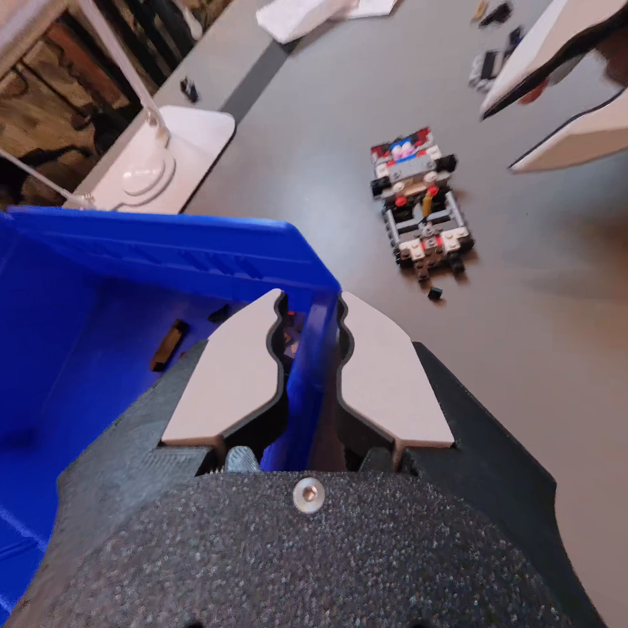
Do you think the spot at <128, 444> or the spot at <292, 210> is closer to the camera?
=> the spot at <128, 444>
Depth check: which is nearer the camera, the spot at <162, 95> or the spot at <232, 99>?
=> the spot at <232, 99>
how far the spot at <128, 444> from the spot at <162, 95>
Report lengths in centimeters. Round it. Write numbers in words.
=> fifty-two centimetres
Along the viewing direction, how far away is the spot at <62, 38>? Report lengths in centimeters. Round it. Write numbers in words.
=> one hundred fourteen centimetres
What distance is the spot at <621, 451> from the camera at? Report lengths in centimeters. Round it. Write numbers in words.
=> fourteen centimetres
